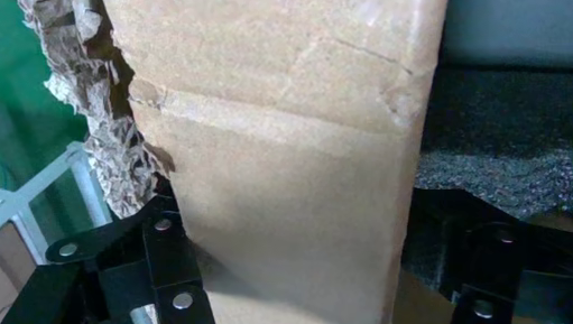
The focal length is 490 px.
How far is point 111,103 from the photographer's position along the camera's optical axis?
123 millimetres

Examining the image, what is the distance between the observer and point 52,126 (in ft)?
5.470

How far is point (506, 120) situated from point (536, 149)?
0.093ft

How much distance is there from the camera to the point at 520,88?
283 mm

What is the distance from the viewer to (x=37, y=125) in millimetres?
1698

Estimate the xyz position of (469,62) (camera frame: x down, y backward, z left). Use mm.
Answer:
(-63, -312, -115)

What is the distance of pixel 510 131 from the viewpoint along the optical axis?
25.4 cm

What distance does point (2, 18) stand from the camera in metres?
1.405

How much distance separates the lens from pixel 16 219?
115.6 centimetres

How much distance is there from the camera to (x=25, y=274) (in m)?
1.167

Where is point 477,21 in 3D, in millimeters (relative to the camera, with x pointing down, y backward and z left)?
(-86, -301, -116)

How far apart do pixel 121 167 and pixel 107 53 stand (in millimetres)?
34
